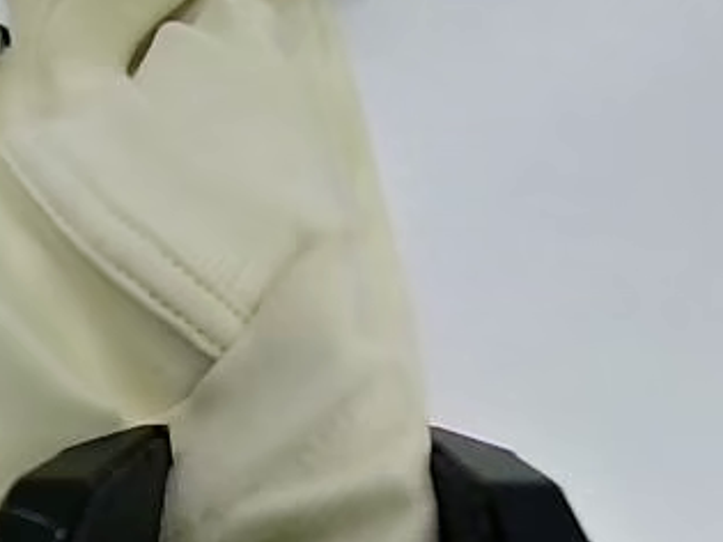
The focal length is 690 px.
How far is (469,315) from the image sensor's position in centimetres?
10.8

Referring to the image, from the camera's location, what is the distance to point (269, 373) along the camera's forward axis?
93mm

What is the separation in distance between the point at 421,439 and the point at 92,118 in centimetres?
7.8

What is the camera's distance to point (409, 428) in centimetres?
8.6

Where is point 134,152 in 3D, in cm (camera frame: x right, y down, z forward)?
(-3.7, -1.9, 11.6)

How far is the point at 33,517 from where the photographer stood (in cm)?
6.1

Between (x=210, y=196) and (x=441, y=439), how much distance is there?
0.054 metres

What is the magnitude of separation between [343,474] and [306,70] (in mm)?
89

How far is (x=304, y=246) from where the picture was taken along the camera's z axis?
0.108 m

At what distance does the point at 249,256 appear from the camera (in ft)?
0.345

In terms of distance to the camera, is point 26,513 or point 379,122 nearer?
point 26,513

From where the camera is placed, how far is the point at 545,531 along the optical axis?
6.4 centimetres

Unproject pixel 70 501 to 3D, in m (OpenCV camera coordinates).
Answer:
(-0.028, 0.022, 0.063)

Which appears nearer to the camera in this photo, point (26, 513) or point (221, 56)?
point (26, 513)

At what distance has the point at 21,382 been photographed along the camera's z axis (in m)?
0.089

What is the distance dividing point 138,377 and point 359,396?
3.3 centimetres

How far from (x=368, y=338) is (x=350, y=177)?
0.038 m

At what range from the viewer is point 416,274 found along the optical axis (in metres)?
0.113

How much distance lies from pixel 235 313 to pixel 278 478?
0.090 ft

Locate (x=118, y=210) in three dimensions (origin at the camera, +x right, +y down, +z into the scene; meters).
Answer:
(-0.037, -0.009, 0.106)
